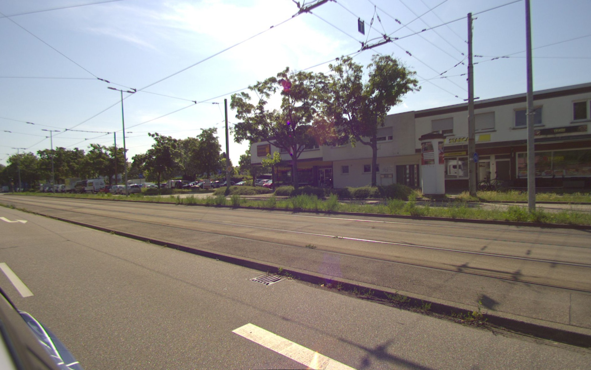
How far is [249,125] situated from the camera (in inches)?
1021

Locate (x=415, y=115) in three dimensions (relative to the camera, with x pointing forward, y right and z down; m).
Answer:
(27.24, 11.05, -5.88)

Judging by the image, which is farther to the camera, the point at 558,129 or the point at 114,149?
the point at 114,149

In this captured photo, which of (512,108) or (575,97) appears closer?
(575,97)

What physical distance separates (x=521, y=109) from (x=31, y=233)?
2932 centimetres

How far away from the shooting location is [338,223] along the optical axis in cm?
1025

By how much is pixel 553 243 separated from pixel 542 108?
20785mm

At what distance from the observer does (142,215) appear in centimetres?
1547

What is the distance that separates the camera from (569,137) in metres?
20.5

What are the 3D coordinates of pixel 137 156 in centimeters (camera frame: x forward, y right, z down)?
(4659, -2331, -399)

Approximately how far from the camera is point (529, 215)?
346 inches

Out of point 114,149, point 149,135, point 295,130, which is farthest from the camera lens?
point 114,149

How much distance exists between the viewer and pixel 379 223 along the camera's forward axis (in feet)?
32.5

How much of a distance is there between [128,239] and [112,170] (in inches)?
2296

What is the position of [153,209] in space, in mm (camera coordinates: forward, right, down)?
(18490, -8299, 1518)

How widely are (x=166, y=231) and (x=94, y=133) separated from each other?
19.0 meters

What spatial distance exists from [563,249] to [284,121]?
21.0 metres

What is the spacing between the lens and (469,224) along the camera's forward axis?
29.5 ft

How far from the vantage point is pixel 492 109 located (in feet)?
77.0

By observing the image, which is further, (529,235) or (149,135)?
(149,135)

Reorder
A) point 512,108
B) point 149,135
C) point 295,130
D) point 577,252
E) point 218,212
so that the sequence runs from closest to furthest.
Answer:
1. point 577,252
2. point 218,212
3. point 512,108
4. point 295,130
5. point 149,135

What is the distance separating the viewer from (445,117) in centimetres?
2571

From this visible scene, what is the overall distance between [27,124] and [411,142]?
96.4ft
